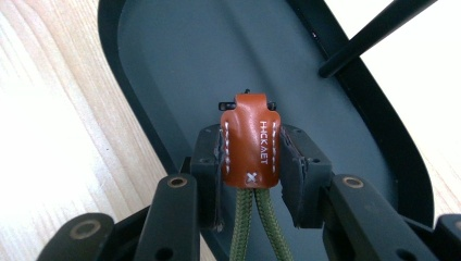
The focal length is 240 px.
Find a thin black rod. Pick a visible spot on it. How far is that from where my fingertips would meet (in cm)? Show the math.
Where the fingertips would meet: pixel (248, 144), depth ≈ 11.2 cm
Thin black rod: pixel (389, 15), depth ≈ 11.7 cm
Ahead = object depth − fingertip depth = 11.7 − 11.2 = 0.5 cm
Right of the fingertips ≈ 7.1 cm
Down from the fingertips ≈ -6.4 cm
Distance = √(ahead² + right² + down²) = √(0.5² + 7.1² + (-6.4)²) = 9.6 cm
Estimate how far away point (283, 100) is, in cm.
18.8
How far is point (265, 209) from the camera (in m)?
0.10
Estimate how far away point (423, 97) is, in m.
0.19
